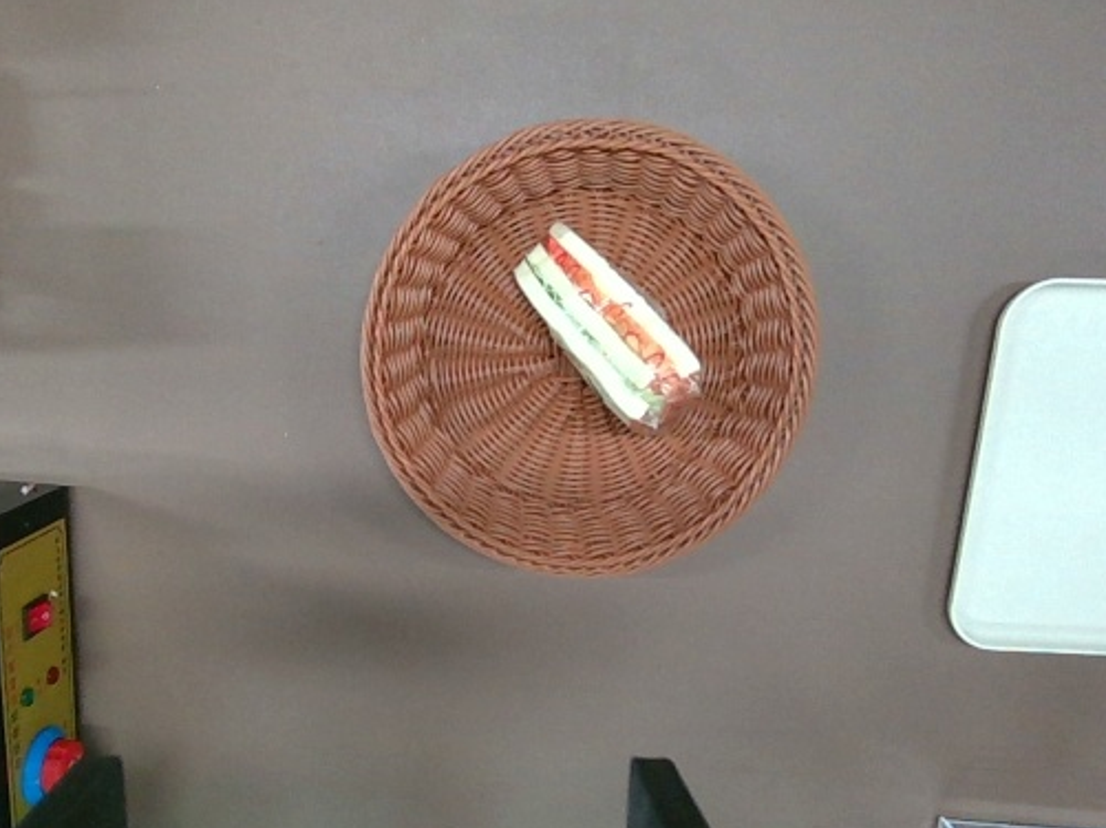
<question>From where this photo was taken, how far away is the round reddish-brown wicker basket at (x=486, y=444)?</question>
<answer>In this image, the depth of the round reddish-brown wicker basket at (x=486, y=444) is roughly 61.4 centimetres.</answer>
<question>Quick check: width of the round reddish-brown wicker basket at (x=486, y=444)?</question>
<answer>The round reddish-brown wicker basket at (x=486, y=444) has a width of 29.0 centimetres.</answer>
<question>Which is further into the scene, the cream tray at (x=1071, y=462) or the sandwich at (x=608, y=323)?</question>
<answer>In this photo, of the cream tray at (x=1071, y=462) and the sandwich at (x=608, y=323), the more distant one is the cream tray.</answer>
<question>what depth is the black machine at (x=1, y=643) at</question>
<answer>The estimated depth of the black machine at (x=1, y=643) from the camera is 56.8 centimetres.</answer>
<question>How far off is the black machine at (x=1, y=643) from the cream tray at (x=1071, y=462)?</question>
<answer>From the cream tray at (x=1071, y=462) to the black machine at (x=1, y=643) it is 74.6 centimetres.</answer>
